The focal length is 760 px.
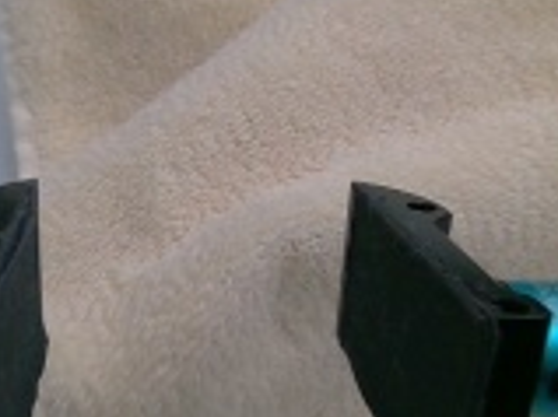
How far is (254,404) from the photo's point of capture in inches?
6.06

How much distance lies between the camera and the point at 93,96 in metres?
0.21

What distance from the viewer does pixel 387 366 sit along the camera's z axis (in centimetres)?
9.6

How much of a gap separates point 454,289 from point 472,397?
0.43 inches

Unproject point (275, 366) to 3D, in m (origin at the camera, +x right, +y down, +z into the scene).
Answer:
(-0.001, 0.031, 0.154)

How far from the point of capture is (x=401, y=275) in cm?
9.3

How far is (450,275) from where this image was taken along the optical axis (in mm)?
85

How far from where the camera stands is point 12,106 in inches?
8.29

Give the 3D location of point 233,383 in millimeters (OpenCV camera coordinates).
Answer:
(-10, 35, 154)

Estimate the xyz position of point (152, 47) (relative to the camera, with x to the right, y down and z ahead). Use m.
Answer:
(-0.036, -0.046, 0.215)

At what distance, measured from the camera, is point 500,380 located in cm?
7.7

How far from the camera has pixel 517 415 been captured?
0.08 metres

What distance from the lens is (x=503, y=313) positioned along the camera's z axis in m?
0.08
